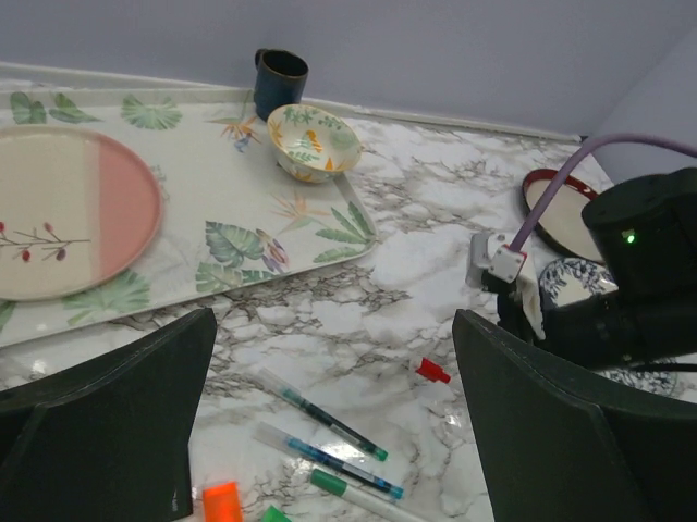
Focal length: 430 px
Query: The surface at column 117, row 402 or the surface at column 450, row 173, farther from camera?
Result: the surface at column 450, row 173
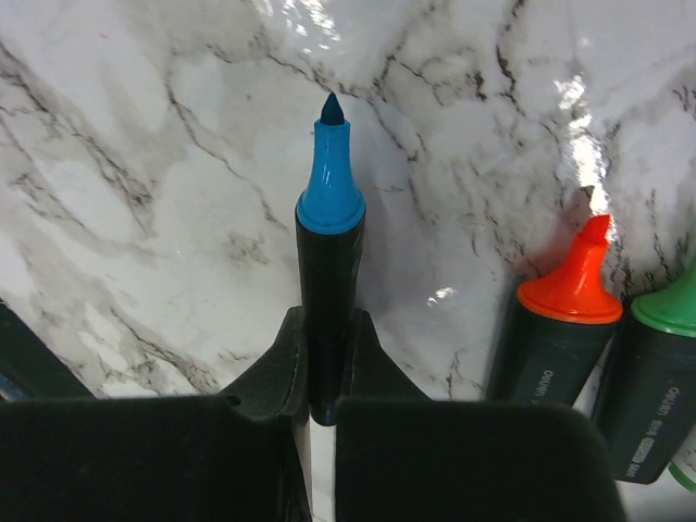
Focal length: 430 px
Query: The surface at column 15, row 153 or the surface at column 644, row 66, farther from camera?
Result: the surface at column 15, row 153
